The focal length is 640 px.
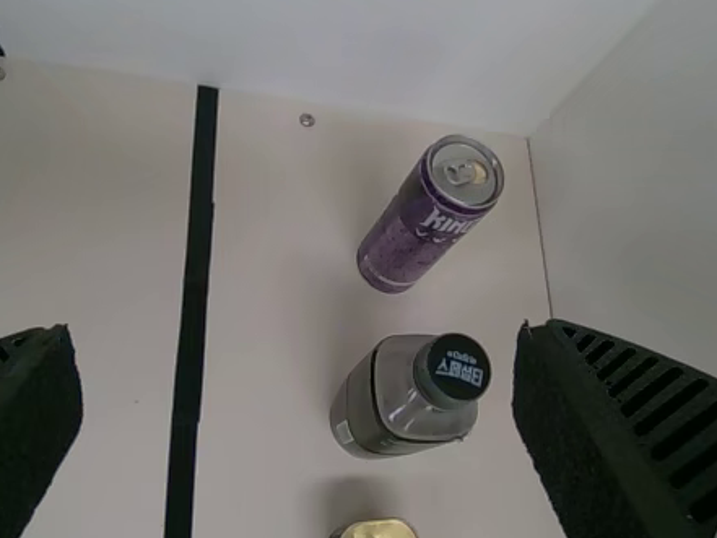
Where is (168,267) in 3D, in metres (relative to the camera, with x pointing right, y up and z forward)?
(-0.147, 0.001, 0.490)

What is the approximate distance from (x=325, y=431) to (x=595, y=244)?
0.270m

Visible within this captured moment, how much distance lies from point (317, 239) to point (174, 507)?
0.236 meters

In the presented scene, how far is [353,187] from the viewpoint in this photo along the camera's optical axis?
567mm

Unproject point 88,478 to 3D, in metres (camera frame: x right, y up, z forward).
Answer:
(-0.181, -0.141, 0.416)

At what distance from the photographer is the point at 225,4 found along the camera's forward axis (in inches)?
18.95

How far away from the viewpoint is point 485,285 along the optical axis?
0.567 meters

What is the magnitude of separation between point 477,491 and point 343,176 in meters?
0.286

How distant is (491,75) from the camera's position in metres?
0.567

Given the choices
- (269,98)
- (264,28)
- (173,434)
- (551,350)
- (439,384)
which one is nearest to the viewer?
(551,350)

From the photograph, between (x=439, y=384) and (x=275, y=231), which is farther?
(x=275, y=231)

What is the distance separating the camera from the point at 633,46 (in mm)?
514

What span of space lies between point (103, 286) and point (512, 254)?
0.353m

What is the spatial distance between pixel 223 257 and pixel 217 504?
0.615ft

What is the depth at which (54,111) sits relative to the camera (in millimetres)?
513

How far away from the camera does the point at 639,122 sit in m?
0.500

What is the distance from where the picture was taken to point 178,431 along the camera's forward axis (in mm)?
445

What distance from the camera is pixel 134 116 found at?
20.94 inches

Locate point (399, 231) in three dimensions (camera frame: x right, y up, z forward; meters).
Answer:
(0.029, 0.026, 0.457)

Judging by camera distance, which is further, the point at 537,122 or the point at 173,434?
the point at 537,122

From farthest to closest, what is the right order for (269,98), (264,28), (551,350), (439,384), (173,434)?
(269,98) → (264,28) → (173,434) → (439,384) → (551,350)

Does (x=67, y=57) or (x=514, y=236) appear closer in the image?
(x=67, y=57)

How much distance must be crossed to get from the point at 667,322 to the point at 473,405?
0.175m
